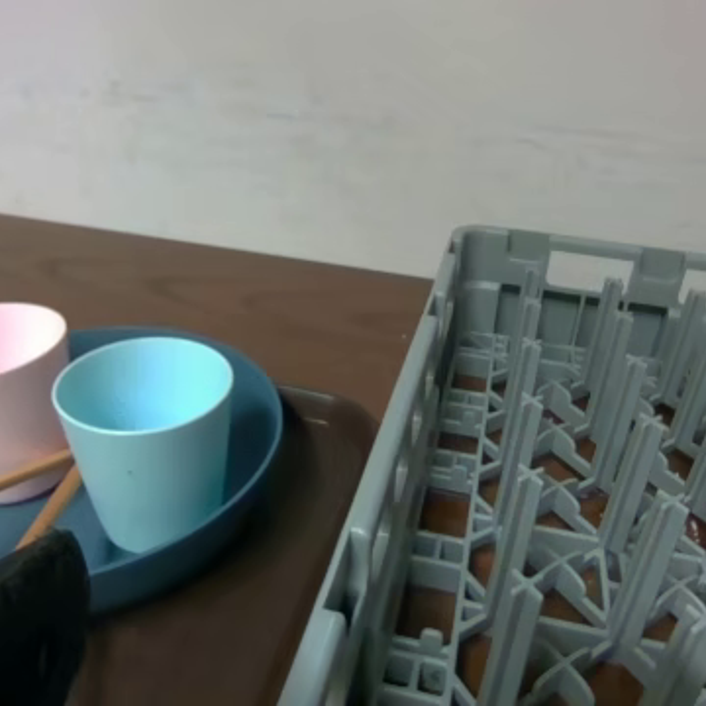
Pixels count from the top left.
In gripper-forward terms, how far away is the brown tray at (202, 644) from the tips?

12.1 centimeters.

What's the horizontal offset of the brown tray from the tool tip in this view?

Left by 7.9 centimeters.

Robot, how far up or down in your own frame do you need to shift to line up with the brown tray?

Down by 15.4 centimeters.

